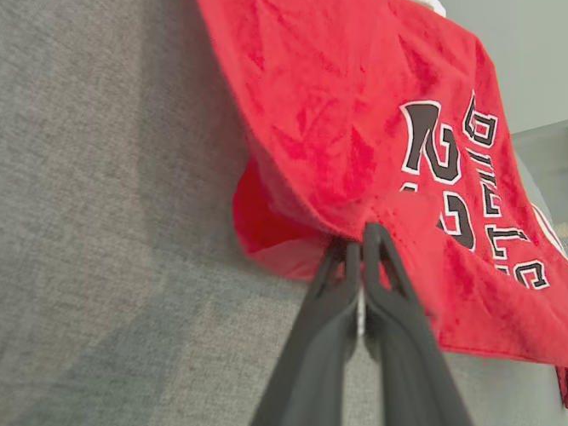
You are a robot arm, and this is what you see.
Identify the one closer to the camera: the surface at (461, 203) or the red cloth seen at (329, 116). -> the red cloth seen at (329, 116)
